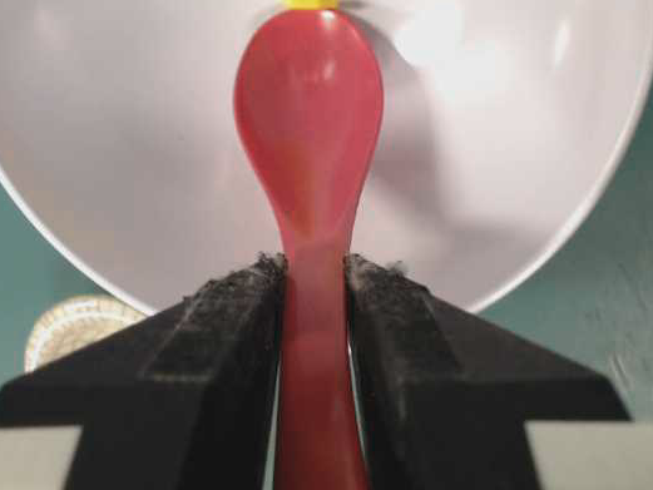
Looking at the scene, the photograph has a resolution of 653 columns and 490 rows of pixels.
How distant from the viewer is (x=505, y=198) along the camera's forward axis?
0.620ft

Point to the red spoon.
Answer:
(308, 117)

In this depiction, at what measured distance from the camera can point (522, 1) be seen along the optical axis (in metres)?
0.20

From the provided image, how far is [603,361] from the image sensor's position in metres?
0.26

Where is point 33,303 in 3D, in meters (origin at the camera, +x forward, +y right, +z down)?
(0.291, -0.105, 0.021)

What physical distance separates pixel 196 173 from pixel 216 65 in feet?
0.10

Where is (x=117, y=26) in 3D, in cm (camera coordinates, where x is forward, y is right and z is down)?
(22.0, -5.7, -5.9)

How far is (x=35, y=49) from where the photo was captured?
8.10 inches

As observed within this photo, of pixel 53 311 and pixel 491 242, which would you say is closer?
pixel 491 242

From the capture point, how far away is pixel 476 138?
0.20 metres

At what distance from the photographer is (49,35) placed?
0.21m

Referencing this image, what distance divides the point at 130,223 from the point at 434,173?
7.9 cm

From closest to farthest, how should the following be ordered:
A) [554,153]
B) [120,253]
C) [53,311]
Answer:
1. [554,153]
2. [120,253]
3. [53,311]

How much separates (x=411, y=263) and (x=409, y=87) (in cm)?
5.3

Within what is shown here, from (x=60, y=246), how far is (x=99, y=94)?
0.04 meters

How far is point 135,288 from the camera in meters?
0.20

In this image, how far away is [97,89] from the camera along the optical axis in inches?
8.54

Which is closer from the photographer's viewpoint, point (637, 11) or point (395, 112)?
point (637, 11)
